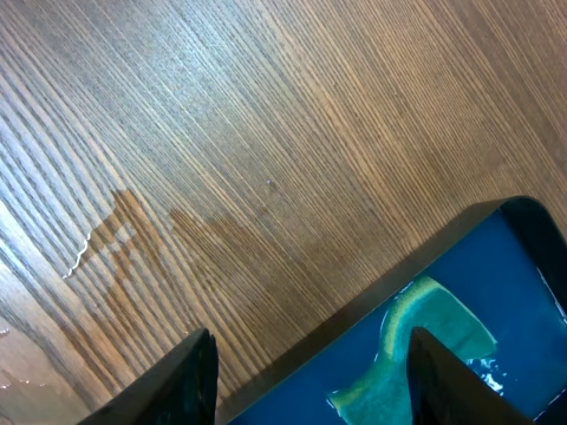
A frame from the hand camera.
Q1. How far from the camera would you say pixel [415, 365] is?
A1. 3.3 in

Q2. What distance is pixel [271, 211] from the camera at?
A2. 10.1 in

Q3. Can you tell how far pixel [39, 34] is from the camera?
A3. 9.2 in

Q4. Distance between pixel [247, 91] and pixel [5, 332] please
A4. 8.4 in

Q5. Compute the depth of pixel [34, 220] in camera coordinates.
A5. 9.6 in

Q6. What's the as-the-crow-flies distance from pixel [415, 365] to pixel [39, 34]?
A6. 10.5 in

